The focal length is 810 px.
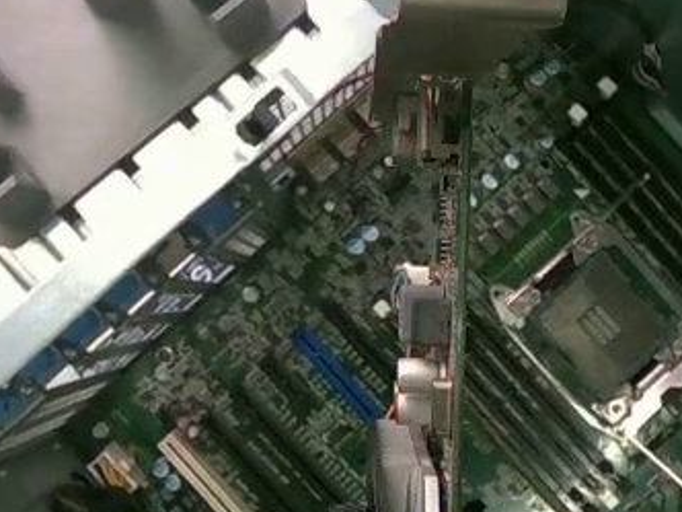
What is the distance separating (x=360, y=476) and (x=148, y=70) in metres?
0.24

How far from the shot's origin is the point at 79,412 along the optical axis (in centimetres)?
40.2

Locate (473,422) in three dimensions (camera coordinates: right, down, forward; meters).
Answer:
(0.067, 0.083, 0.401)

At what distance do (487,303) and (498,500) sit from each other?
0.326 ft

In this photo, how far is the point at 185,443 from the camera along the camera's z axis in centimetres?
39.5

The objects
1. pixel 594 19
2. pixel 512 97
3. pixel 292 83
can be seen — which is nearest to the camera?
pixel 292 83

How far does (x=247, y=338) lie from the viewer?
1.332ft

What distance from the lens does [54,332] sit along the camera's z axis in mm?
257

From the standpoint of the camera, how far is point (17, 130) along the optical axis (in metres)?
0.43

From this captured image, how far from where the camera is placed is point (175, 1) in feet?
1.42

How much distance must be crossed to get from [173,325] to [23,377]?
0.11 m

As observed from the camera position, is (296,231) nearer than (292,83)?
No

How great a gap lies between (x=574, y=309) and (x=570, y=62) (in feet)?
0.41

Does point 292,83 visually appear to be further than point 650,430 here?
No

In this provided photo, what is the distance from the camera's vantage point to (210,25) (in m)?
0.43

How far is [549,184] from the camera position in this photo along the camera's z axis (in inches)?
15.86

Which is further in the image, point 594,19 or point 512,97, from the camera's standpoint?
point 512,97

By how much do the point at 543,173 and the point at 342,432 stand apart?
0.17m

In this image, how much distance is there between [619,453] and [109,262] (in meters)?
0.27

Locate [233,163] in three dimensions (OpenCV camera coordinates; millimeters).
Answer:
(-34, -29, 260)

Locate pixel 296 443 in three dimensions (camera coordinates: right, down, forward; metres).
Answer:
(-0.022, 0.093, 0.402)

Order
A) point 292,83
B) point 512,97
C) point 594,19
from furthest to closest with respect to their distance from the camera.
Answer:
point 512,97 → point 594,19 → point 292,83

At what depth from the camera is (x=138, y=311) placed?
1.000ft
